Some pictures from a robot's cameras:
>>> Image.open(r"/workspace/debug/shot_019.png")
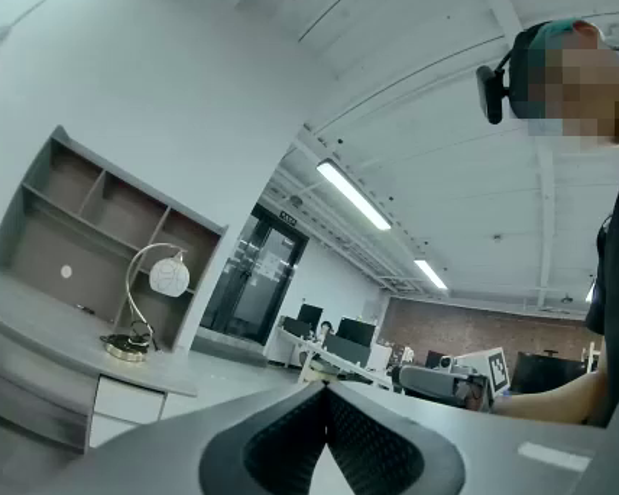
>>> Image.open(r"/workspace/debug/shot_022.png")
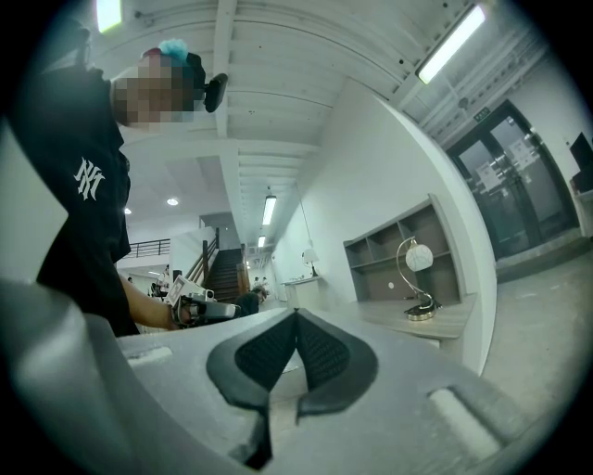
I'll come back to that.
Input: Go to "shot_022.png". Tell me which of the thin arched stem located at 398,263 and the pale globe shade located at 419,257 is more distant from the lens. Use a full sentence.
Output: From the camera's viewpoint, the farther of the thin arched stem located at 398,263 and the pale globe shade located at 419,257 is the thin arched stem.
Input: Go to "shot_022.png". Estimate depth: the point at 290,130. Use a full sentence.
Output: The distance from the camera to the point at 290,130 is 1.64 m.
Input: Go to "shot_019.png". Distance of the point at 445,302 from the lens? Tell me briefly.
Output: The point at 445,302 sits 4.37 m from the camera.
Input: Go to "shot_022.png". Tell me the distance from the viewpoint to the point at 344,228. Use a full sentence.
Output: The z-distance from the camera to the point at 344,228 is 1.53 m.
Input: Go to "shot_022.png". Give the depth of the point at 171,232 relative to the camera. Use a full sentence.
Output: From where the picture was taken, the point at 171,232 is about 3.03 m away.
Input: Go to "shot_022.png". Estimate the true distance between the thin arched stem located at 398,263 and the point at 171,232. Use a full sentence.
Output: The Euclidean distance from the thin arched stem located at 398,263 to the point at 171,232 measures 4.68 m.
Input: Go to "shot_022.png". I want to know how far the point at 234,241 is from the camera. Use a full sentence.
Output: The z-distance from the camera to the point at 234,241 is 5.38 m.
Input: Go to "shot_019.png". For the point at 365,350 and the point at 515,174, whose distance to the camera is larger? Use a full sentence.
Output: Of the point at 365,350 and the point at 515,174, the one sitting further away is the point at 365,350.
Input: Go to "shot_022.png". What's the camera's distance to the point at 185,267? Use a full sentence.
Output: The image puts the point at 185,267 at a depth of 2.84 m.
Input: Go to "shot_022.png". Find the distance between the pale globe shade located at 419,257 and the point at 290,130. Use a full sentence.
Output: The segment joining the pale globe shade located at 419,257 and the point at 290,130 has a length of 2.02 m.
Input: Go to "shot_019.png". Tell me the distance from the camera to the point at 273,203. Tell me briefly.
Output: The camera depth at the point at 273,203 is 3.77 m.
